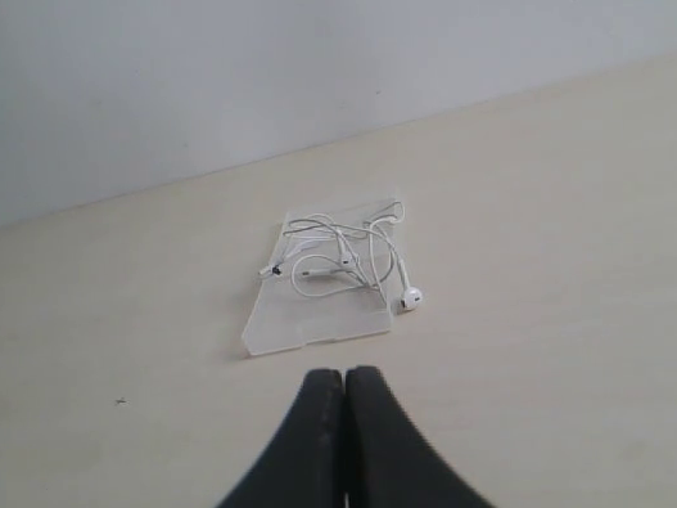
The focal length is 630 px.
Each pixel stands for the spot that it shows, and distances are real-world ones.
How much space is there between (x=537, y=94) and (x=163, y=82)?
1.344 ft

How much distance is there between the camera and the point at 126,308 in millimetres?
577

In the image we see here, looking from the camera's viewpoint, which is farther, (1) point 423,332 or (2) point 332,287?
(2) point 332,287

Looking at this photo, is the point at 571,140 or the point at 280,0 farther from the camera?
the point at 280,0

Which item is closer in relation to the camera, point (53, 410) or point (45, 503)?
point (45, 503)

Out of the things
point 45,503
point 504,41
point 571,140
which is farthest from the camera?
point 504,41

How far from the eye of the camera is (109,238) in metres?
0.717

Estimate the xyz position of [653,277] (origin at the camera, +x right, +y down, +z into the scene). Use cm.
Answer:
(19.2, 1.4, 39.1)

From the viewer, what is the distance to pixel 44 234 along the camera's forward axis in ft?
2.611

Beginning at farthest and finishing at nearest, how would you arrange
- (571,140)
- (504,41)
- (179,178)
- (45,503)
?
1. (179,178)
2. (504,41)
3. (571,140)
4. (45,503)

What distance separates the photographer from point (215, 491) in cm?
37.0

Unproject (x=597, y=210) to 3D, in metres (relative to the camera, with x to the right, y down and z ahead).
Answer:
(0.188, -0.032, 0.463)

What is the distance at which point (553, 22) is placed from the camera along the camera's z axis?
62.3 centimetres

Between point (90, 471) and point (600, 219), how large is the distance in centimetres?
38.7

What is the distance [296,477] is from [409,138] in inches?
24.16

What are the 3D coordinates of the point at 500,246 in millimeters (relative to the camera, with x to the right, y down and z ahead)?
(119, -6, 466)

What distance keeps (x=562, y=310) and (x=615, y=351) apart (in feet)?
0.150

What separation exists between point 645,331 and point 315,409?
0.314 m

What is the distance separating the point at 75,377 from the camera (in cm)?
51.4

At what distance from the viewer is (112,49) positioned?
2.297ft

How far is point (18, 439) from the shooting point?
47.3 cm

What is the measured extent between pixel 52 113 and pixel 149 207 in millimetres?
166

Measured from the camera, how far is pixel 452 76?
670 millimetres
